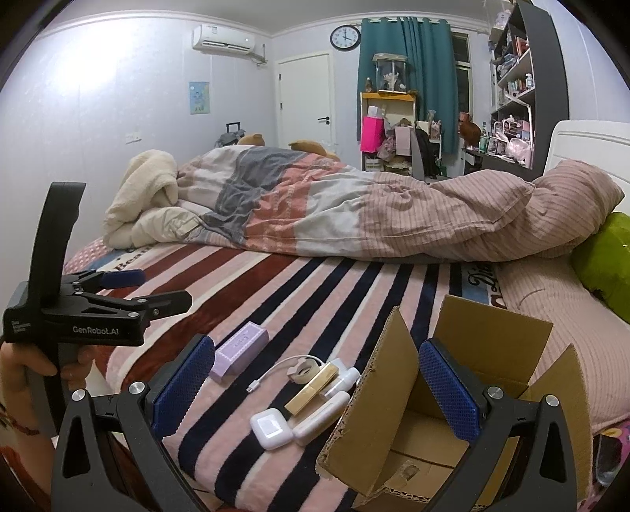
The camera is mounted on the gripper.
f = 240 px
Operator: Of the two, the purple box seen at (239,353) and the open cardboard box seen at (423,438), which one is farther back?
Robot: purple box
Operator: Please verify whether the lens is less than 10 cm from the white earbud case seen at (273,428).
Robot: no
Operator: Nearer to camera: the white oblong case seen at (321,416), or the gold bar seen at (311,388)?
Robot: white oblong case
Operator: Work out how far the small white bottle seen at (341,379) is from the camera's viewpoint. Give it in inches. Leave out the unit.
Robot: 11.5
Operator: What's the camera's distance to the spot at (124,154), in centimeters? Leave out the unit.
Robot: 147.3
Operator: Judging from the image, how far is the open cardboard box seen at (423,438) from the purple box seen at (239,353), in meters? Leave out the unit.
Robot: 0.274
